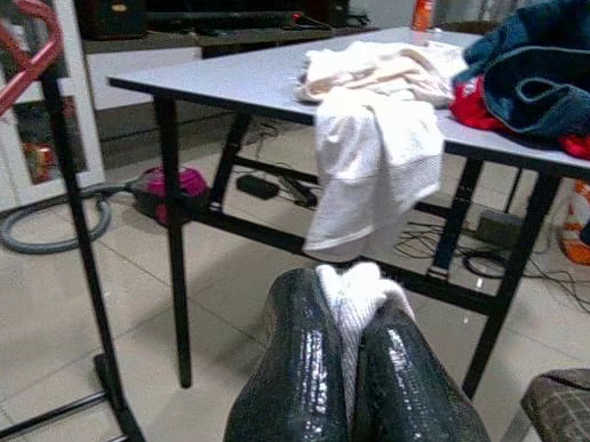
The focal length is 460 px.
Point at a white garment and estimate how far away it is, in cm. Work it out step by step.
Location: (379, 143)
Opposite edges: (368, 255), (382, 97)
Apparent span = √((382 − 368)² + (255 − 97)²) = 159 px
Actual span ≈ 20.6 cm
Distance from the camera = focal length × actual span / apparent span = 460 × 20.6 / 159 = 59.6 cm
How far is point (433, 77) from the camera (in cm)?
66.0
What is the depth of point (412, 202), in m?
0.54
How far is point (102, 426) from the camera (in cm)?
96.1
